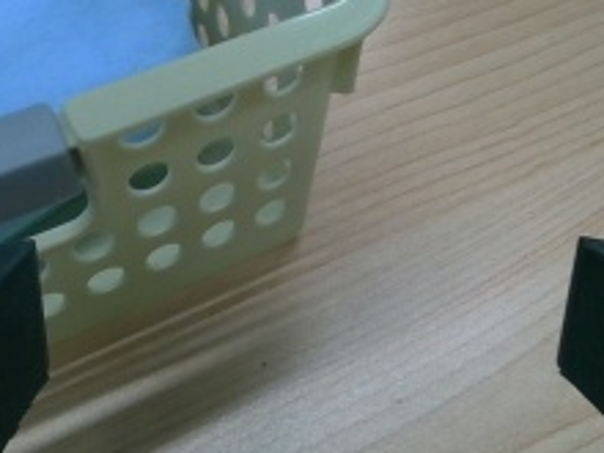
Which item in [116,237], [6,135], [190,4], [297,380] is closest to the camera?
[6,135]

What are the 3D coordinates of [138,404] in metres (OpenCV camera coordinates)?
(-0.041, 0.045, 0.146)

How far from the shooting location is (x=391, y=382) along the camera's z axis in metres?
0.156

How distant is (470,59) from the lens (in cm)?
23.3

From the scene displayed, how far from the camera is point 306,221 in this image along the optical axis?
0.183 meters

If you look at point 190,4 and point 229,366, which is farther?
point 190,4

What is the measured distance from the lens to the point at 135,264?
0.142 m

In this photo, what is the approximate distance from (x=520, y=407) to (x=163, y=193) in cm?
10.3

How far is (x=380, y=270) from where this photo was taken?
175 mm

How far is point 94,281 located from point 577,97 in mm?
181

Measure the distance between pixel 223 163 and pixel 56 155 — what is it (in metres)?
0.048

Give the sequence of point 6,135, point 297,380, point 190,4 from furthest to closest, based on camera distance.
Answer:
point 190,4 → point 297,380 → point 6,135

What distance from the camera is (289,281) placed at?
0.559 feet

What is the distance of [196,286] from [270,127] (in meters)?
0.055

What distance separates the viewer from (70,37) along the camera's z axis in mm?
169

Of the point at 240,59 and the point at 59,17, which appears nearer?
the point at 240,59

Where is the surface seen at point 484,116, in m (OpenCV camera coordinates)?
(0.063, -0.038, 0.215)

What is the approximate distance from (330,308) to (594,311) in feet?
0.269

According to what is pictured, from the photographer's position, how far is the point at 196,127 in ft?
0.374

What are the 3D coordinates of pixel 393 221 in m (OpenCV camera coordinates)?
(0.027, -0.002, 0.186)

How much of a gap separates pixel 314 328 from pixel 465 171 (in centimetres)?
7.6

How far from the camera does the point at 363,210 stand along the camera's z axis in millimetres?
188
